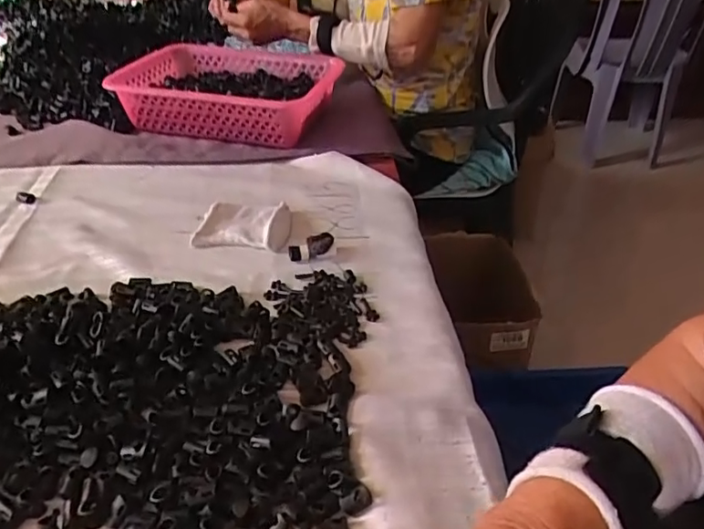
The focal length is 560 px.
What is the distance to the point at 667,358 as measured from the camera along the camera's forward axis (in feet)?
1.063

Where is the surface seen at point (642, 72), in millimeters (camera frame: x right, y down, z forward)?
(670, -443, 1299)

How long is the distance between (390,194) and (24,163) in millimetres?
464

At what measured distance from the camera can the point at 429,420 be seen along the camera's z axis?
0.403 meters

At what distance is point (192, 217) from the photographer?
609mm

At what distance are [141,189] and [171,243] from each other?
4.90 inches

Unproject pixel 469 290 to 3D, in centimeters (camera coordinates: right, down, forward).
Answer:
(18.4, 4.1, 88.3)

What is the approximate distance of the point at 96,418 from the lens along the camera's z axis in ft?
1.278

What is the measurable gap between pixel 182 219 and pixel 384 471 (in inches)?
14.39

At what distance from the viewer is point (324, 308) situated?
0.487 metres

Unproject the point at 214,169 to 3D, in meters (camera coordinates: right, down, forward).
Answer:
(-0.164, -0.114, 0.674)

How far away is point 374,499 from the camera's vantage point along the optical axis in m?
0.359

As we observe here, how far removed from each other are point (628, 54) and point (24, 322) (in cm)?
135.5

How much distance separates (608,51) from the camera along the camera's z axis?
1251mm

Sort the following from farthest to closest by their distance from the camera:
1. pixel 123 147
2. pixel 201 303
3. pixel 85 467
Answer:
pixel 123 147
pixel 201 303
pixel 85 467

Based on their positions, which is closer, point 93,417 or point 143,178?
point 93,417

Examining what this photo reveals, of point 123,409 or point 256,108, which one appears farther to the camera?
point 256,108

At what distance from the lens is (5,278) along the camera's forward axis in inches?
20.82

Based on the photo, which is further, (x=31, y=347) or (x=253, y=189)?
(x=253, y=189)

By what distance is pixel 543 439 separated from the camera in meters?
0.713

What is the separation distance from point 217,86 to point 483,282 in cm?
48.3

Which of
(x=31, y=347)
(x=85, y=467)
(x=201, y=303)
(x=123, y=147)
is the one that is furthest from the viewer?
(x=123, y=147)

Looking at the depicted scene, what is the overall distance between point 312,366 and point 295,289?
99 mm
